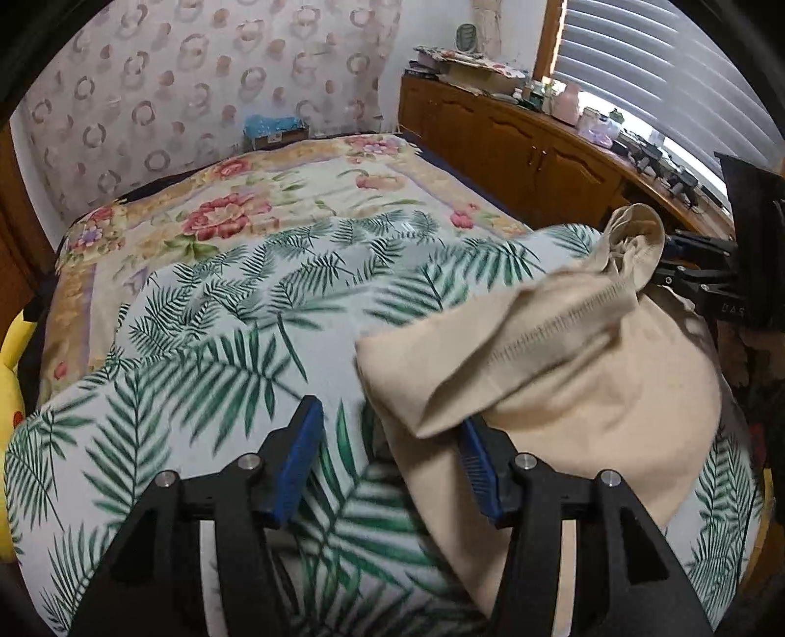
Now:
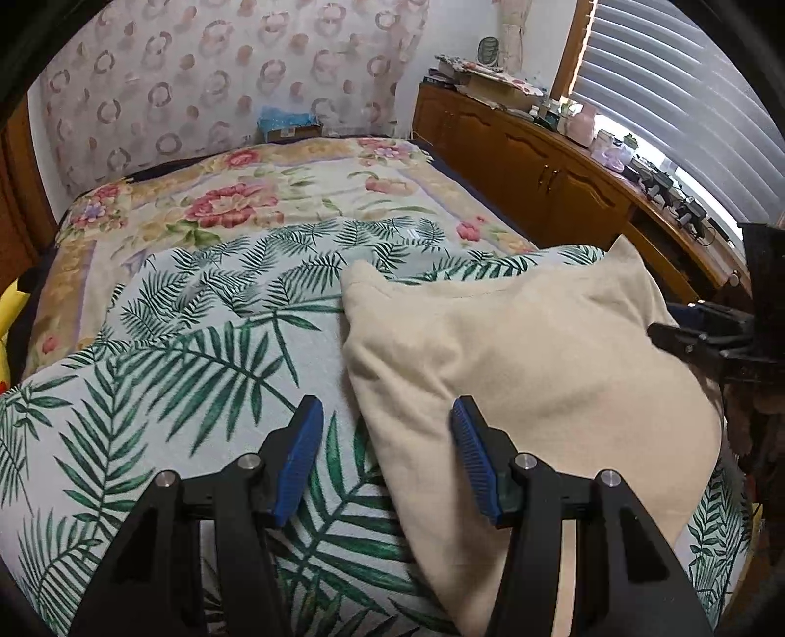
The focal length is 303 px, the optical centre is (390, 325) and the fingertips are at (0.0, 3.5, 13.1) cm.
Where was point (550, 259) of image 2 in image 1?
[542, 244]
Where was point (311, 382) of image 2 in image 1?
[319, 378]
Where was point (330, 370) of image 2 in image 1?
[337, 364]
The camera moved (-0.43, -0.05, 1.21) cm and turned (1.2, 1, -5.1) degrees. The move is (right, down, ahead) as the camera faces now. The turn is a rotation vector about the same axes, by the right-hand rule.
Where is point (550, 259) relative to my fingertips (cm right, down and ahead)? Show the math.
Match in image 1: (542, 244)
Lens distortion: too large to triangulate
Depth by eye ≈ 23.9 cm
Right of the camera ≈ 14.3 cm
Down from the camera ≈ -5.9 cm
Offset = (right, down, depth) - fingertips = (14.3, -5.9, 23.9) - (0.0, 3.5, 13.1) = (14.3, -9.4, 10.8) cm
Between the fingers? no
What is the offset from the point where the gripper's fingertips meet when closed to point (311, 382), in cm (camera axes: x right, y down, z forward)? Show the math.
Match in image 1: (319, 378)
Lens distortion: small
Without the rotation = (319, 378) rotated by (-1.2, -1, 5.1) degrees = (308, 378)
Shift in y = 378 - 382 = -4 px, too small to triangulate
Depth by eye ≈ 13.8 cm
Right of the camera = (x - centre x) * depth / focal length = (311 - 390) * 13.8 / 303 = -3.6 cm
Down from the camera = (y - centre y) * depth / focal length = (382 - 325) * 13.8 / 303 = 2.6 cm
Offset = (right, down, depth) - fingertips = (-3.6, 2.6, 13.8) - (0.0, 3.5, 13.1) = (-3.6, -0.9, 0.7) cm
Between the fingers? maybe
